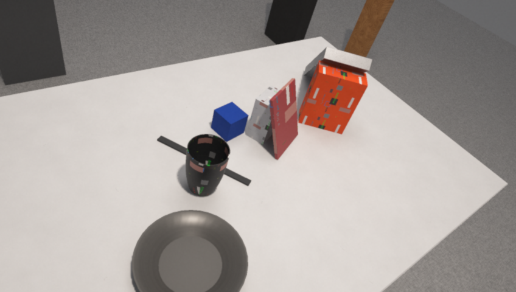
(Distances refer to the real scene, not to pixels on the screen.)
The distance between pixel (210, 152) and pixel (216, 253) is 15.8 cm.
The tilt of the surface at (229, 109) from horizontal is 0 deg.
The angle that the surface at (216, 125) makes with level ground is 90 deg.
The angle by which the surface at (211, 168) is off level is 90 deg.
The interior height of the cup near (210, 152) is 8.4 cm.
